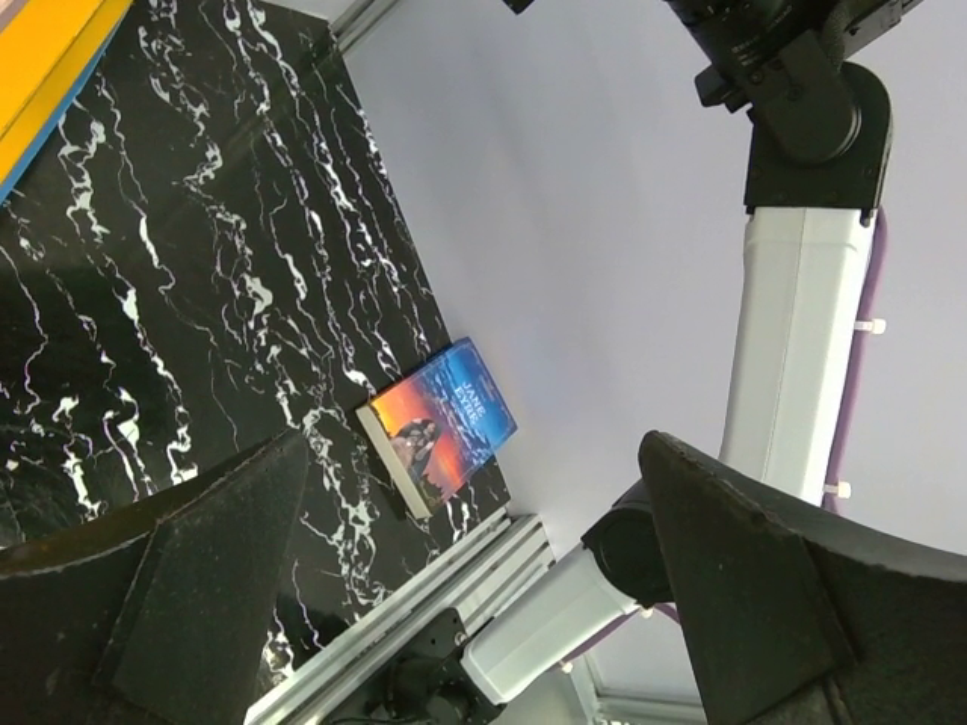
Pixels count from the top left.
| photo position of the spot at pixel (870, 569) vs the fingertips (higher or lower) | Lower |
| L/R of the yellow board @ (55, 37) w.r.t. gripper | Left |
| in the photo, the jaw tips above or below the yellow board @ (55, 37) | Below |
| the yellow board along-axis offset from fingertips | 184 mm |
